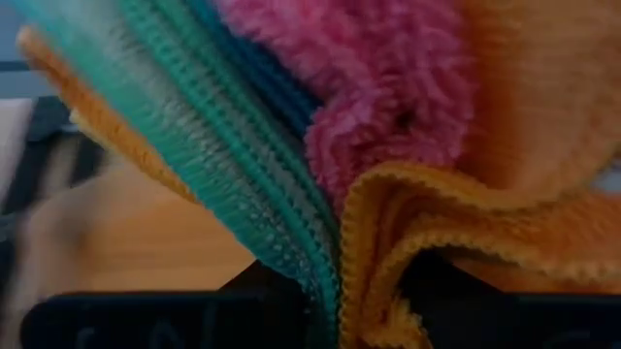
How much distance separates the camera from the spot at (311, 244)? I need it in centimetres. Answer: 7.3 centimetres
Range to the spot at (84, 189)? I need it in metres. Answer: 0.308 metres
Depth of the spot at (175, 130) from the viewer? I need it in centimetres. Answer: 6.7 centimetres
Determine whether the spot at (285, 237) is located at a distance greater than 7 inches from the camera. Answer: no
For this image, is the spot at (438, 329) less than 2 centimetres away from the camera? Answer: no
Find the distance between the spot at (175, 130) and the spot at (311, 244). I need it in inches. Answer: 1.5 inches
